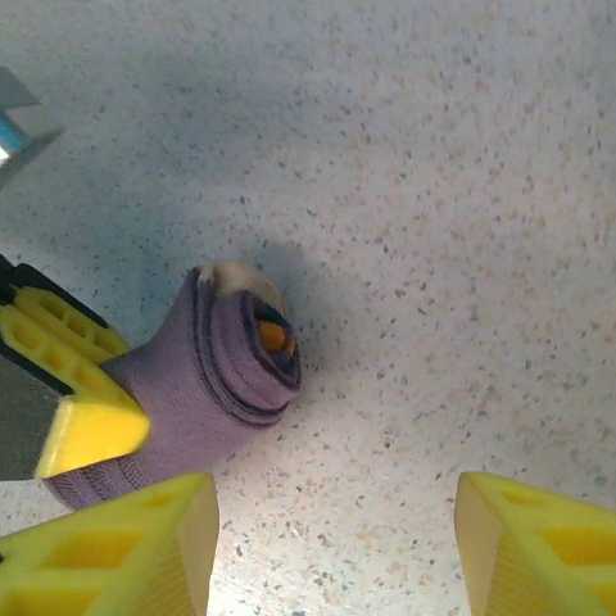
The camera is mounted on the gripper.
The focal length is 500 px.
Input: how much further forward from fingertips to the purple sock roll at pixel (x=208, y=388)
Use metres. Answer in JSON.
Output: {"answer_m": 0.071}
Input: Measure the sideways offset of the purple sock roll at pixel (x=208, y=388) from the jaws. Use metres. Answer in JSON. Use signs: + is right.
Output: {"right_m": -0.042}
